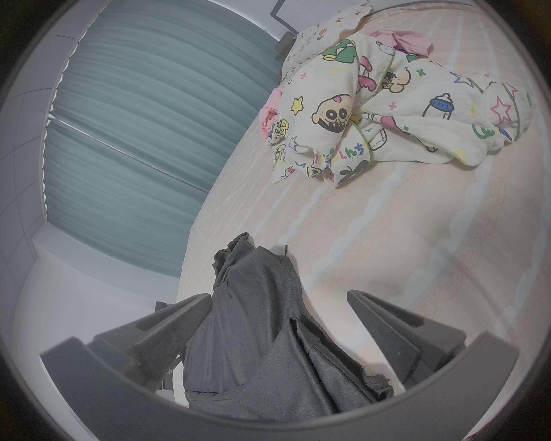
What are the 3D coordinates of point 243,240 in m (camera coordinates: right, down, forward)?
(-0.063, 0.038, 0.286)

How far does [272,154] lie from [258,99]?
1278mm

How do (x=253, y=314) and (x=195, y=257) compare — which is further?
(x=195, y=257)

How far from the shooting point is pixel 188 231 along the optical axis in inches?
69.49

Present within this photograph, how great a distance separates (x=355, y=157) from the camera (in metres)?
0.133

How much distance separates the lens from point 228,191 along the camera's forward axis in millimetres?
618

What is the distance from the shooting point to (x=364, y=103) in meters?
0.123

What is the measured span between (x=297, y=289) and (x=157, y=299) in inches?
100.67

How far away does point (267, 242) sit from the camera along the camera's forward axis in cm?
25.4

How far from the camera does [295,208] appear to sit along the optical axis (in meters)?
0.229

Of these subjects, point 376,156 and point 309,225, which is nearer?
point 376,156

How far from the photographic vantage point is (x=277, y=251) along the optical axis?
224mm

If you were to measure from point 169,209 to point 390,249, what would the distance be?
1947 millimetres

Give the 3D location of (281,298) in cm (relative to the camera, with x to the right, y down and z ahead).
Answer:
(0.7, 9.1, 16.4)

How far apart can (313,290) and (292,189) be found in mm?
166

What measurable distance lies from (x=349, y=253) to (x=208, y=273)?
1.485 feet

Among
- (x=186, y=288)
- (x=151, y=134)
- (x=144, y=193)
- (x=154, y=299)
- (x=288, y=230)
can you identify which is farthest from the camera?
(x=154, y=299)

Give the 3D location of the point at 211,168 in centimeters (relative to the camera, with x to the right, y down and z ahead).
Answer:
(-66.3, -53.9, 141.5)

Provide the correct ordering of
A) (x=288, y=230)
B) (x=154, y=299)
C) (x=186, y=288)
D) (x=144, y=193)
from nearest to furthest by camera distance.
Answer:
1. (x=288, y=230)
2. (x=186, y=288)
3. (x=144, y=193)
4. (x=154, y=299)

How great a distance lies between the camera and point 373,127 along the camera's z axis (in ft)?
0.415

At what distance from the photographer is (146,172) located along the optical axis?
1206 millimetres

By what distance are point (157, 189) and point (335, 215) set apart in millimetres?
1828
